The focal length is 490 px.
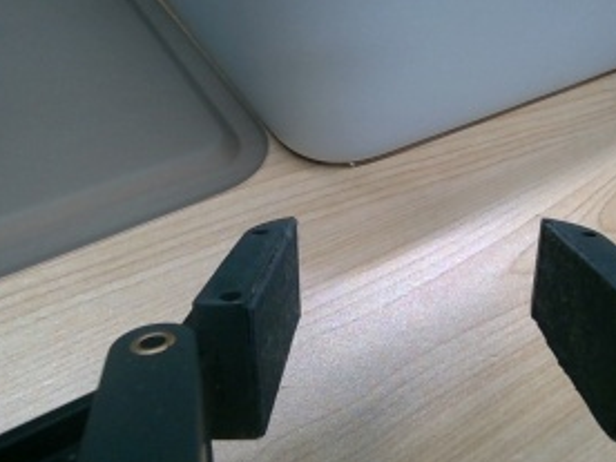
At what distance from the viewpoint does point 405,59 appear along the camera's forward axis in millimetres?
157

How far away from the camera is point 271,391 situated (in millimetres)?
81

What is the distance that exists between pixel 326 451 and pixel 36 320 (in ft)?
0.289

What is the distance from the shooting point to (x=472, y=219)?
0.564 ft

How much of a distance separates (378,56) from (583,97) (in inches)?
5.42

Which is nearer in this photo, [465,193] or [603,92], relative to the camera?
[465,193]

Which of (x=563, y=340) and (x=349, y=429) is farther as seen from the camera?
(x=349, y=429)

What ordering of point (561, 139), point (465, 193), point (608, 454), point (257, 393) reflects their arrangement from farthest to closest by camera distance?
point (561, 139)
point (465, 193)
point (608, 454)
point (257, 393)

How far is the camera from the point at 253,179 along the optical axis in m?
0.182

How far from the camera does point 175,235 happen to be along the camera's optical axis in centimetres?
16.5

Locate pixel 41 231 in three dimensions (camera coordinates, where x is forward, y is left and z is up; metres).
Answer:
(0.164, 0.083, 0.000)

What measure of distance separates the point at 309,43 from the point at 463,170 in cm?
8.1

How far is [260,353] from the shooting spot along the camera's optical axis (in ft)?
0.244

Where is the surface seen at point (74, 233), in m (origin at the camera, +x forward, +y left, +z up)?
(0.164, 0.073, -0.001)

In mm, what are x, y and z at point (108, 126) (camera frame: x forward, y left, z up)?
(195, 75, 40)

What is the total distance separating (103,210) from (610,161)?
20.1 centimetres

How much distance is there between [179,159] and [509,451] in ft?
0.476

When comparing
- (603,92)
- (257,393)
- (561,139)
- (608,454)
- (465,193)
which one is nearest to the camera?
(257,393)

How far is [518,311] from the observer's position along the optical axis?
0.147 m

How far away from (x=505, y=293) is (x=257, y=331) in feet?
0.347

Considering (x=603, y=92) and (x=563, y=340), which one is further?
(x=603, y=92)

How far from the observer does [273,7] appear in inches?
5.67

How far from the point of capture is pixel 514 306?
0.485 ft
